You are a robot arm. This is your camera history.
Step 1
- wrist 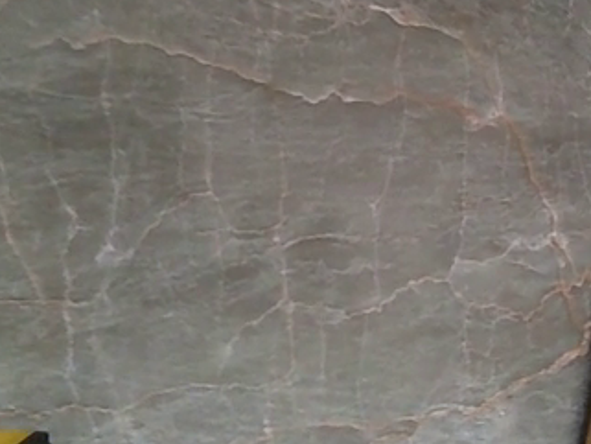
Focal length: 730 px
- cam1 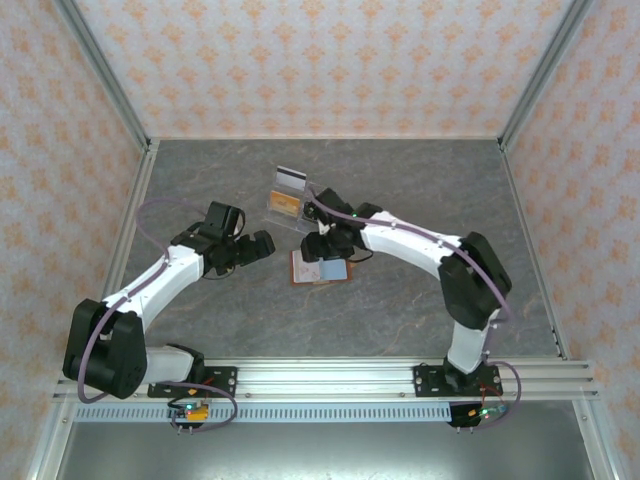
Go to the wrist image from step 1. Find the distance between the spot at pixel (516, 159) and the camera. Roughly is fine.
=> Around 18 centimeters.
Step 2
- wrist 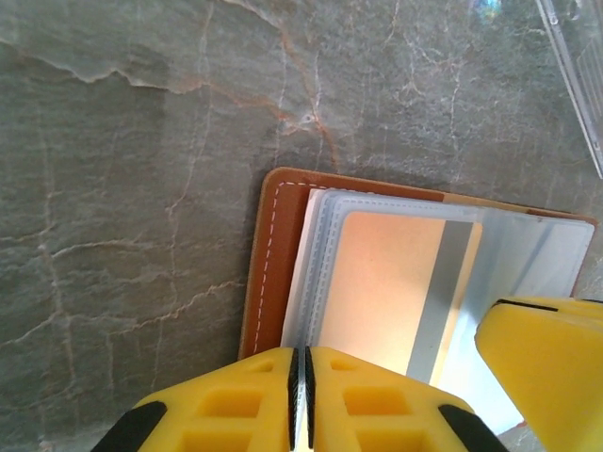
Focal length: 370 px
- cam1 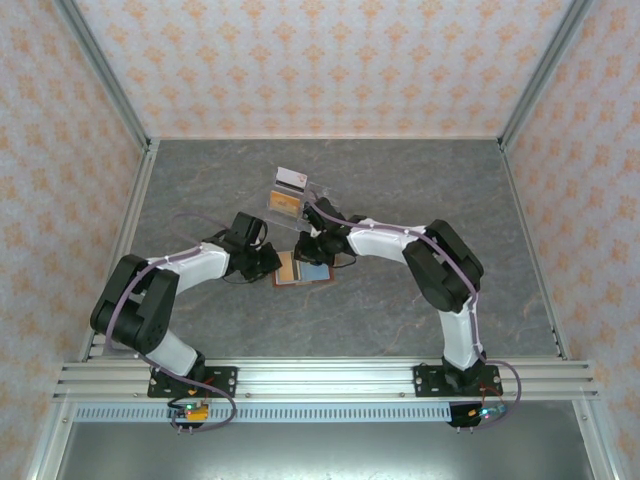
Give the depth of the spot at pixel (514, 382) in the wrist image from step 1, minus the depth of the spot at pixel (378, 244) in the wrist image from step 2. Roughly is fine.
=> 9 centimeters.
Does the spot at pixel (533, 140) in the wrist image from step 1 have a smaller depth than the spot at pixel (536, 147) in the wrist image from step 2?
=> No.
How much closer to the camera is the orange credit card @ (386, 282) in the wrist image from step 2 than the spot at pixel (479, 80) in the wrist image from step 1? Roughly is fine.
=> 7 centimeters.
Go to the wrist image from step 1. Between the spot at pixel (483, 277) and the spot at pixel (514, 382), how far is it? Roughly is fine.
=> Around 3 centimeters.
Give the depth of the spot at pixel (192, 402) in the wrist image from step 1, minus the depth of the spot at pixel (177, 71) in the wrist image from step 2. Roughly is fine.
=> 9 centimeters.
